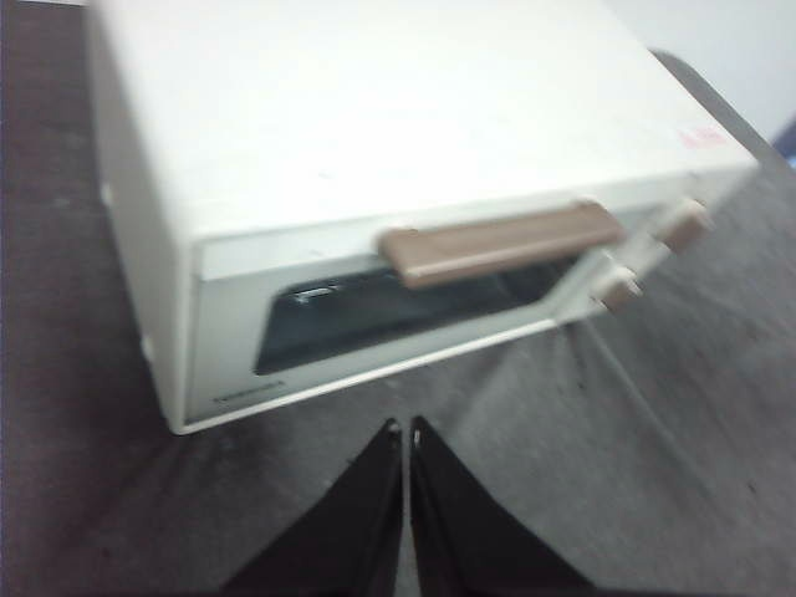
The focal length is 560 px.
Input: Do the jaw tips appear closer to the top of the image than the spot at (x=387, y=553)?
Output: Yes.
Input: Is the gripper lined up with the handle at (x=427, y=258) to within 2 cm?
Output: Yes.
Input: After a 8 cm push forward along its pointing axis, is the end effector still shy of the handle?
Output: Yes.
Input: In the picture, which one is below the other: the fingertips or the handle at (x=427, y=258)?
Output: The fingertips.
